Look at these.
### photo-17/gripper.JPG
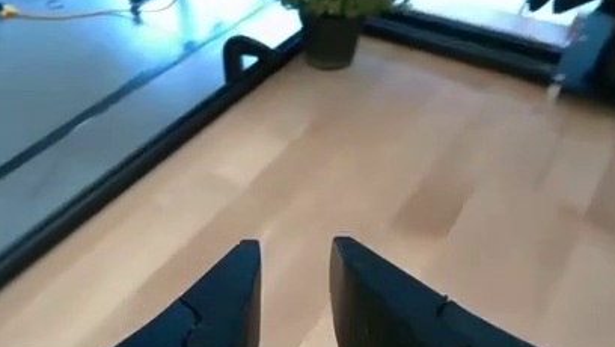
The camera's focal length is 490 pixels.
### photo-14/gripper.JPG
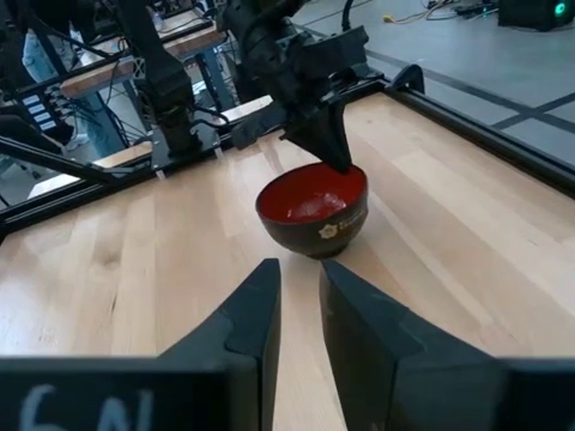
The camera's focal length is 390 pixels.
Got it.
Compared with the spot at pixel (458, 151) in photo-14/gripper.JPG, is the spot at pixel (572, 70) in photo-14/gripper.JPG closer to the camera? No.
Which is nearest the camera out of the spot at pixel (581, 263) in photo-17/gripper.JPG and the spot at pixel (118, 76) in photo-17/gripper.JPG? spot at pixel (581, 263) in photo-17/gripper.JPG
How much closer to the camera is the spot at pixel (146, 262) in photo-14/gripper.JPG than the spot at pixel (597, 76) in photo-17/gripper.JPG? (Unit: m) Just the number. 0.122
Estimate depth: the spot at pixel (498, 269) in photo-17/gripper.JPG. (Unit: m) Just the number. 0.442
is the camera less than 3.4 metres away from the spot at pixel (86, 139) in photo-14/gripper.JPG Yes.
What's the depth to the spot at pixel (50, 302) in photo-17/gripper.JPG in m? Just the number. 0.397
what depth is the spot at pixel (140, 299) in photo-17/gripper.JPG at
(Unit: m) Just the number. 0.405
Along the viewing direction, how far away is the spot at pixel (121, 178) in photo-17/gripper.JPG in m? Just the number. 0.494
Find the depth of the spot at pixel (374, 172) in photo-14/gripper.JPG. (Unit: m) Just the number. 0.513
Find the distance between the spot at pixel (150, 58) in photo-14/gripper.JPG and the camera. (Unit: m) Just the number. 0.569
